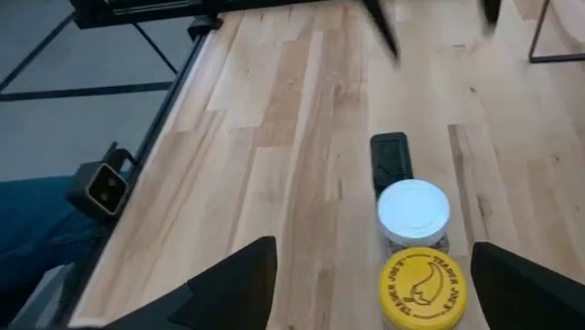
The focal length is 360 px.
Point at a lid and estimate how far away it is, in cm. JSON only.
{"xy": [422, 290], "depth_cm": 19.4}
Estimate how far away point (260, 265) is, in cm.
8.8
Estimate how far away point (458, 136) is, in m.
0.403
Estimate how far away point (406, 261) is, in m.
0.205
